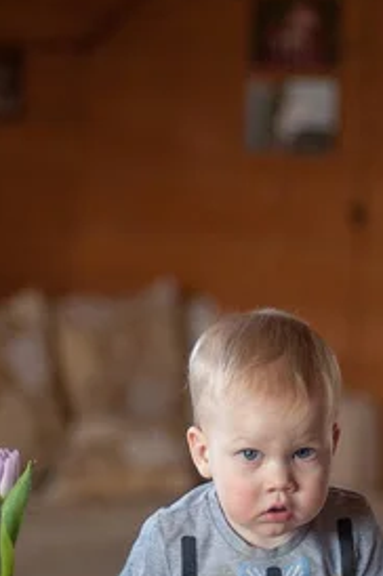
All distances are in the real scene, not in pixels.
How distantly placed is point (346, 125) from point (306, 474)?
2.95 metres

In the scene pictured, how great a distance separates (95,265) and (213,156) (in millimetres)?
438

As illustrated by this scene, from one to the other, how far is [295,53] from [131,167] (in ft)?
1.76

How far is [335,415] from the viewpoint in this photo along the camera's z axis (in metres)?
1.65

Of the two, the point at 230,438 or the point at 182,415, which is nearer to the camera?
the point at 230,438

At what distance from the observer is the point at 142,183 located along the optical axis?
185 inches

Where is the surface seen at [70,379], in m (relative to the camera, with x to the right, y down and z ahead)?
(-0.28, 0.21, 4.15)

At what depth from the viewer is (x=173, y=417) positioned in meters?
4.21

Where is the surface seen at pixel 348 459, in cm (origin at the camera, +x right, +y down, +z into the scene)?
(38, 42, 430)

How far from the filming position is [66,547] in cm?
354

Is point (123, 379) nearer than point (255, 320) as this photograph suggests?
No

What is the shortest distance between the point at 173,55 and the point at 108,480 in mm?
1266

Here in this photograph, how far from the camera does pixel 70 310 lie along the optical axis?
423 cm

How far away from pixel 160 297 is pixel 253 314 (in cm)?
272

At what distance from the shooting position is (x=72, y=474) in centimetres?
388

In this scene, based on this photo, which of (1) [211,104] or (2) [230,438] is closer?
(2) [230,438]

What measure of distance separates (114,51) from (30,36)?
28 centimetres

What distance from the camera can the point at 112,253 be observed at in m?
4.71

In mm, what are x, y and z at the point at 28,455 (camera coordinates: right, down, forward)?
(-359, 368, 3895)

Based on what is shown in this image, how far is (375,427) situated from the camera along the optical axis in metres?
4.32

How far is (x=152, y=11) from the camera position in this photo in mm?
4636
